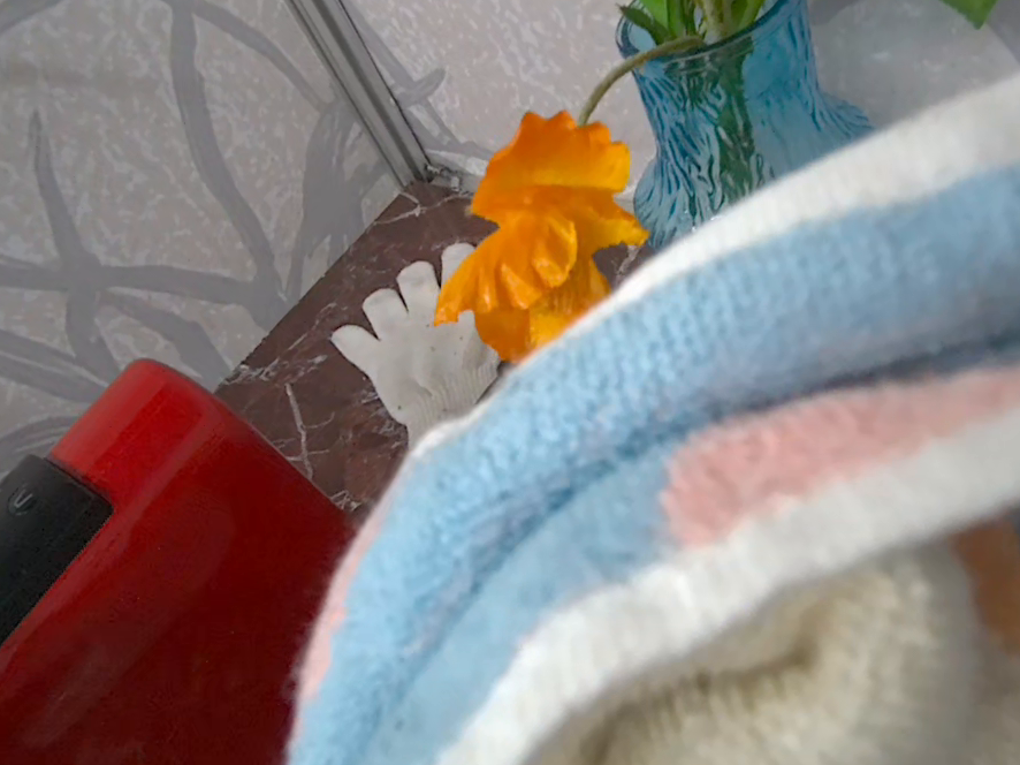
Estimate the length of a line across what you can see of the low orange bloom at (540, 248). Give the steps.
Real span ≈ 5.7 cm
Edges: (487, 345), (606, 130)
Span in the image = sqrt((606 - 487)^2 + (345 - 130)^2) = 246 px
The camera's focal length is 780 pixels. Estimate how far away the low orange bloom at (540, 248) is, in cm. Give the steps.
Distance from the camera = focal length * real span / span in the image = 780 * 5.7 / 246 = 18.1 cm
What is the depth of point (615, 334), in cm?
6.4
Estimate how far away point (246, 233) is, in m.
0.709
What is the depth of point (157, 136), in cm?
63.6
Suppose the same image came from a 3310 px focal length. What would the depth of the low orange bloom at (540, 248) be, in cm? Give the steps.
Distance from the camera = focal length * real span / span in the image = 3310 * 5.7 / 246 = 76.7 cm
